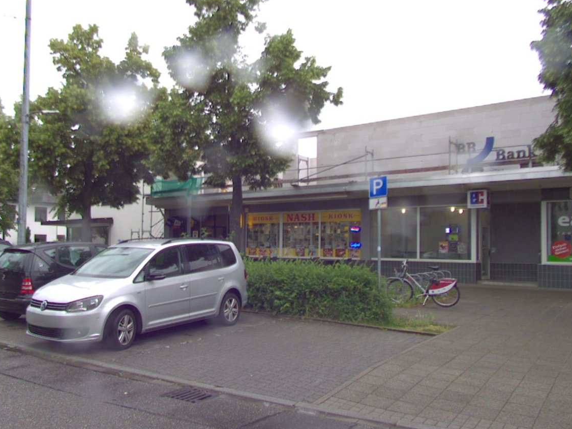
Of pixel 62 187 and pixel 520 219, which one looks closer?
pixel 520 219

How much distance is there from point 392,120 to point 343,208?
4010 millimetres

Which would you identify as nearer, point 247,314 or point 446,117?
point 247,314

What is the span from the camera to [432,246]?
2059 cm

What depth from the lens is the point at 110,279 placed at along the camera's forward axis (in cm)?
743

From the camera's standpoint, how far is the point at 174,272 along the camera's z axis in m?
8.90

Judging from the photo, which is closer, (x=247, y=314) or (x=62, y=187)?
(x=247, y=314)

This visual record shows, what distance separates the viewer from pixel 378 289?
1050cm

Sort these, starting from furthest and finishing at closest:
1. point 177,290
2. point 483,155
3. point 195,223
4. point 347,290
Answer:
point 195,223
point 483,155
point 347,290
point 177,290

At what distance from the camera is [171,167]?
1814cm

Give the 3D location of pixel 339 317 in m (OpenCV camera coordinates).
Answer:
(1.04, 1.99, 10.29)

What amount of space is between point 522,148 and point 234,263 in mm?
12897

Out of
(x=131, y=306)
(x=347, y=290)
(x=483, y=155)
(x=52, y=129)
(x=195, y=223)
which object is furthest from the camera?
(x=195, y=223)

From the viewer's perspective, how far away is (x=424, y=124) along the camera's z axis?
20.4 meters

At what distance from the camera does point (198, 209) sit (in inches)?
1052

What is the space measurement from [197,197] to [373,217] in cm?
857

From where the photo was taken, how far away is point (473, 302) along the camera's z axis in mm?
13921

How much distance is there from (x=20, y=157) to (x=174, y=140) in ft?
31.5

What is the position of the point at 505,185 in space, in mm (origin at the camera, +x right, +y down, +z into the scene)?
(7250, -909, 18290)

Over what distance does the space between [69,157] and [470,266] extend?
15.9 metres

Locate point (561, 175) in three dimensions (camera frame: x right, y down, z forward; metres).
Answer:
(8.31, -1.14, 16.97)

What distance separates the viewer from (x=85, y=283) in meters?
7.23

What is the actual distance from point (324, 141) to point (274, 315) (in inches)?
515
